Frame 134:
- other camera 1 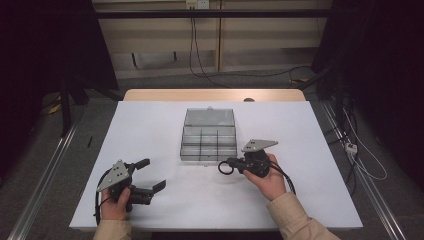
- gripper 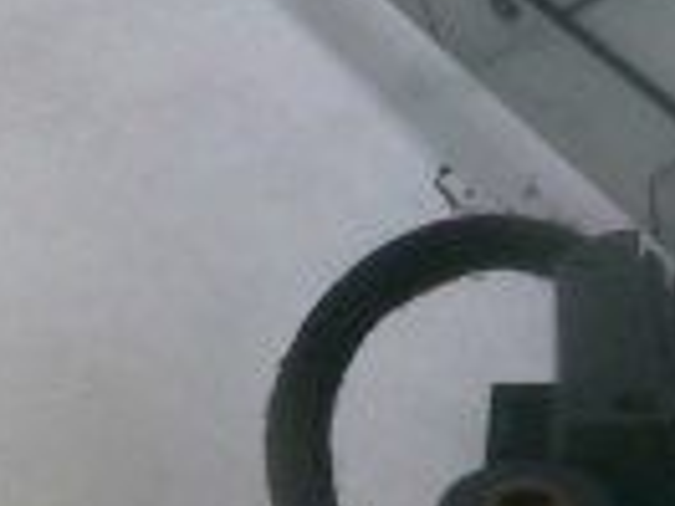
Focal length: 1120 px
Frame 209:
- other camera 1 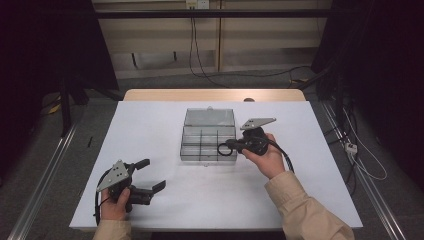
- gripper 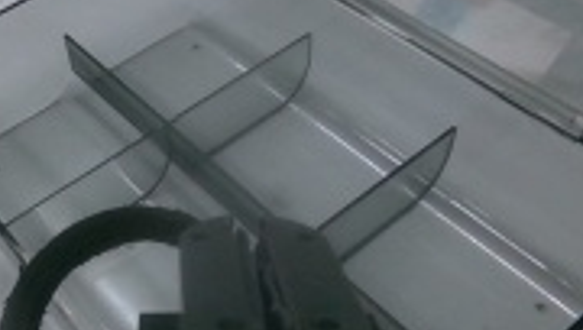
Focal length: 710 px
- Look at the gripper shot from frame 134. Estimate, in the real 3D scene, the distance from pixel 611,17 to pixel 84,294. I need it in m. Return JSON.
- {"answer_m": 0.104}
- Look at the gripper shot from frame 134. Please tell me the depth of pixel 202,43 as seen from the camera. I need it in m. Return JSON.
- {"answer_m": 0.228}
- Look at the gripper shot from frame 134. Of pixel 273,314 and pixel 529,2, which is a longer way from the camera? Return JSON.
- {"answer": "pixel 273,314"}
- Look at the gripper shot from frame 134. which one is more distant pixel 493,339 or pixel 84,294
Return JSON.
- {"answer": "pixel 84,294"}
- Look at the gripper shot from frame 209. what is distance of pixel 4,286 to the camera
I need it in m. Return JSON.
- {"answer_m": 0.200}
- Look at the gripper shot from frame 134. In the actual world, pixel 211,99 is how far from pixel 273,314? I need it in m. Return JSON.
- {"answer_m": 0.053}
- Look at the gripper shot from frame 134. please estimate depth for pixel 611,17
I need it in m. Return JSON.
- {"answer_m": 0.200}
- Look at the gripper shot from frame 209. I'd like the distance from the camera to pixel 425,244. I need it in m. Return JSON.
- {"answer_m": 0.209}
